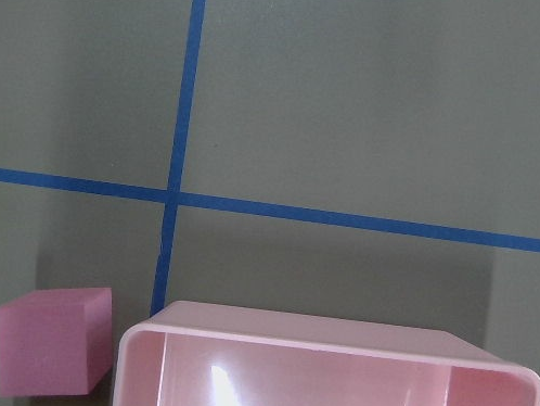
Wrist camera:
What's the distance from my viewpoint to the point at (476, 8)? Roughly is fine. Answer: 39 cm.
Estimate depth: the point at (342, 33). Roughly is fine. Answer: 39 cm.
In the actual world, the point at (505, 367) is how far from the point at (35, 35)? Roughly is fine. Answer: 40 cm.
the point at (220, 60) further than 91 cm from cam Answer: No.
